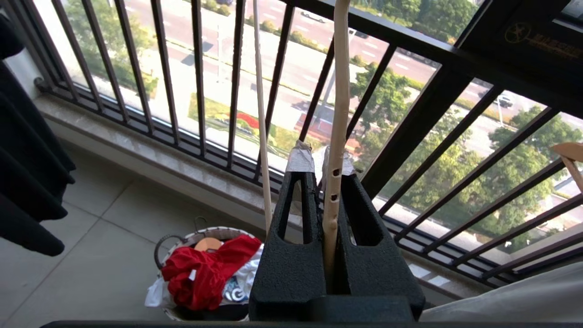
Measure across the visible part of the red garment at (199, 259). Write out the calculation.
True size ≈ 18.2 cm
Endpoints: (182, 247), (228, 279)
Size in pixels = √((228 - 182)² + (279 - 247)²) = 56 px
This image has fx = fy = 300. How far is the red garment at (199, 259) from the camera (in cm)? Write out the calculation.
Distance = focal length · true size / size in pixels = 300 · 18.2 / 56 = 97.5 cm
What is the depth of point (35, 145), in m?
0.778
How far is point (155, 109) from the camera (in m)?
1.231
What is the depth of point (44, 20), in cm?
108.3
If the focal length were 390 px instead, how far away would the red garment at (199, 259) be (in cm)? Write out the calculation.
Distance = focal length · true size / size in pixels = 390 · 18.2 / 56 = 126.8 cm
